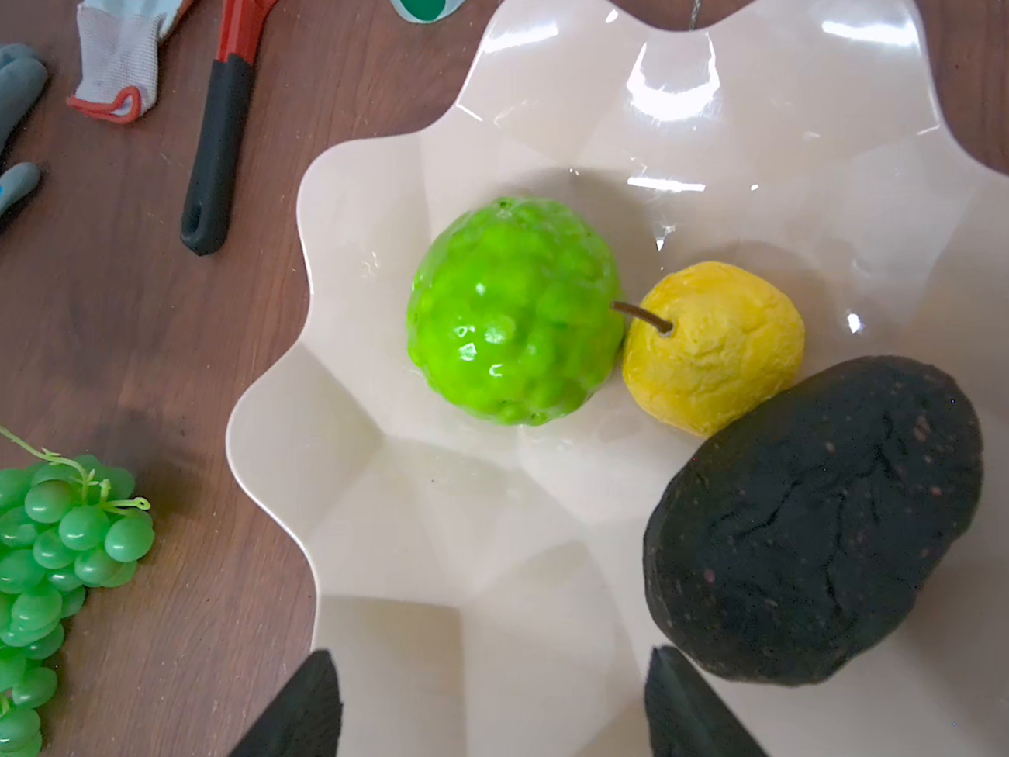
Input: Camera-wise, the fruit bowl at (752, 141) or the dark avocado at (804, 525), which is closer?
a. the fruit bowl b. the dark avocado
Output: b.
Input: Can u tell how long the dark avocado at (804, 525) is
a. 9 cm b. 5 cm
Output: a.
